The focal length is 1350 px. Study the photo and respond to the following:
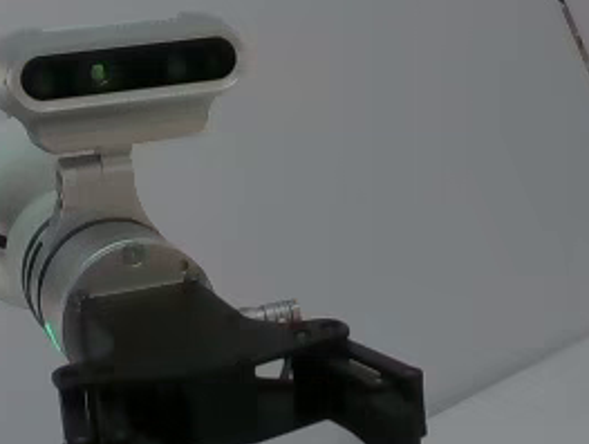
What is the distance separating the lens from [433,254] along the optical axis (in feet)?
3.218

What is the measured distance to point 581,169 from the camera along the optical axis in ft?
3.314

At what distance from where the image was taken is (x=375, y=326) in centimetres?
97.0

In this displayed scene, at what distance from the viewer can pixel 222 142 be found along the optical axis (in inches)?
36.98

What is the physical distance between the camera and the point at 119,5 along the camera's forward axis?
91.9cm

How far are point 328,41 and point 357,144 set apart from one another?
0.249 ft

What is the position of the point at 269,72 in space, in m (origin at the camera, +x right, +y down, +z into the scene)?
(-0.017, -0.105, 0.948)

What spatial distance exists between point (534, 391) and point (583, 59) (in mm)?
250

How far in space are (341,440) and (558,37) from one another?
0.333 m

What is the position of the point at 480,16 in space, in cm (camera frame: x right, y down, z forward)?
(13.4, -14.9, 98.9)

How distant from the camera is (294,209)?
0.953m

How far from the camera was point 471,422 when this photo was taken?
91.6 cm

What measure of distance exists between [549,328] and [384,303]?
0.416 ft

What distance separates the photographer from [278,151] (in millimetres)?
950

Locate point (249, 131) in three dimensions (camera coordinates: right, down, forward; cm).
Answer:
(-3.1, -6.3, 94.4)

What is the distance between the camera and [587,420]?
832 millimetres
